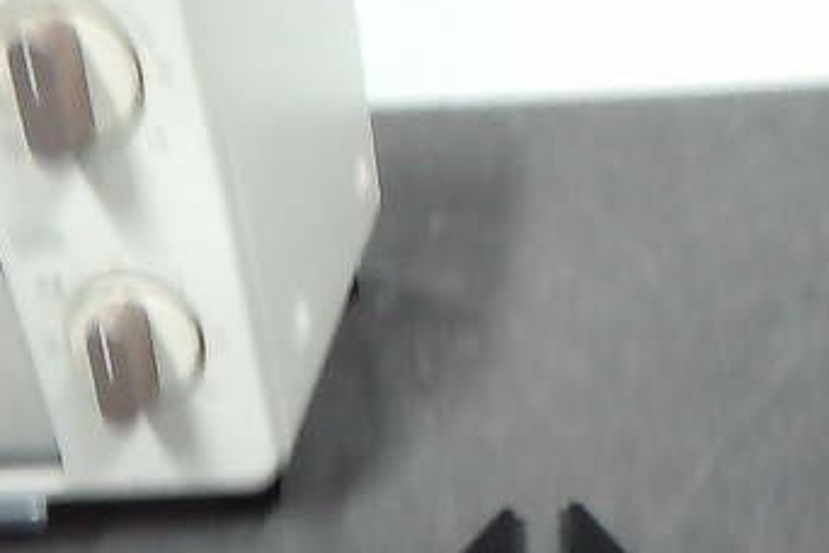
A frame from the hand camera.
How far left/right must the TCP travel to sit in line with the cream toaster oven at column 61, row 166? Reply in plain English. Approximately 12.2 cm to the left.
Teleop check — nudging the hand 10 cm forward, would it still be short of the cream toaster oven at column 61, row 166? Yep
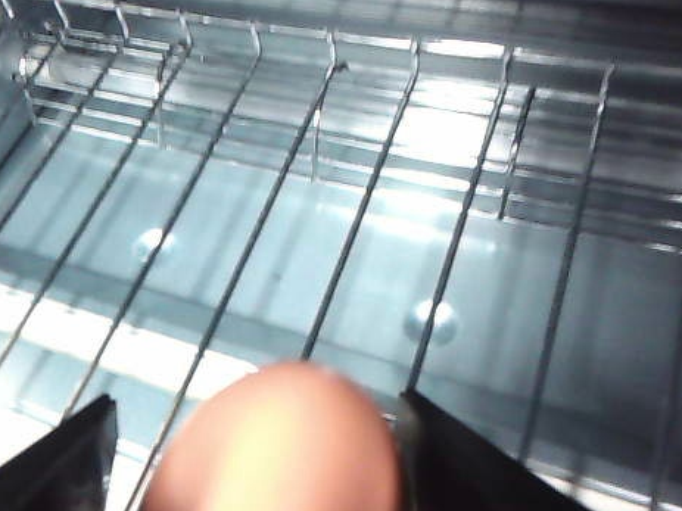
How far left/right must the TCP travel to sit in line with the egg at column 271, row 510? Reply in plain English. Approximately 0.1 cm to the right.
